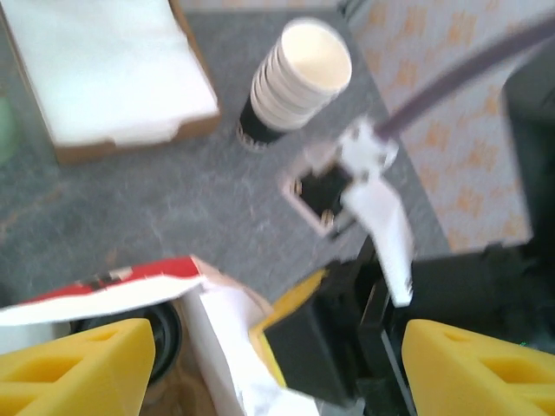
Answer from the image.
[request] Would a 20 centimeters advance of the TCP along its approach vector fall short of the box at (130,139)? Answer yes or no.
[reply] Yes
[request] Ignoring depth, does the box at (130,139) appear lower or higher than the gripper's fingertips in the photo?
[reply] Higher
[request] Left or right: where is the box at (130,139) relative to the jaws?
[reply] Left
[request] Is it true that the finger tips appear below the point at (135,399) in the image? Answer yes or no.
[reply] No
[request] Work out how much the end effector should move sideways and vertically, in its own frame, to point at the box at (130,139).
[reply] Left 17.9 centimeters, down 3.1 centimeters
